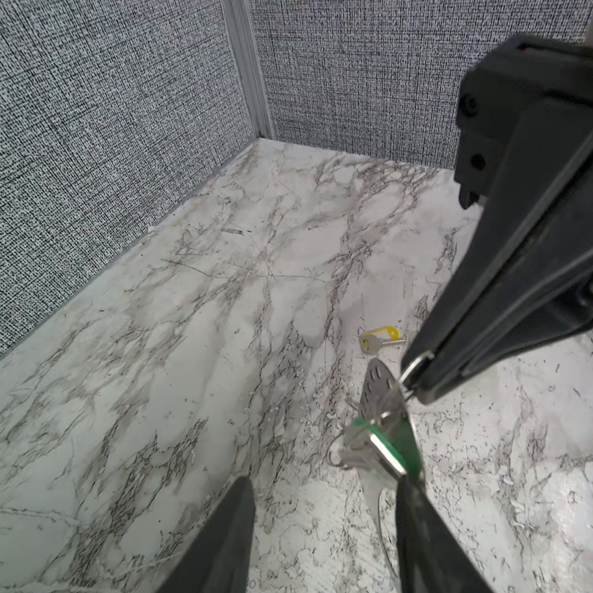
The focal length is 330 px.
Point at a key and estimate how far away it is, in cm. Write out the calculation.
Pixel: (371, 342)
Edge pixels: (360, 344), (400, 344)
Size in pixels = 400 − 360 = 40 px
Actual size ≈ 4.9 cm
Depth = focal length × actual size / size in pixels = 330 × 4.9 / 40 = 40.4 cm
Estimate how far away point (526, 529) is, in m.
0.28
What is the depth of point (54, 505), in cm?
33.2
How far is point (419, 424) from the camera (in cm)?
34.2
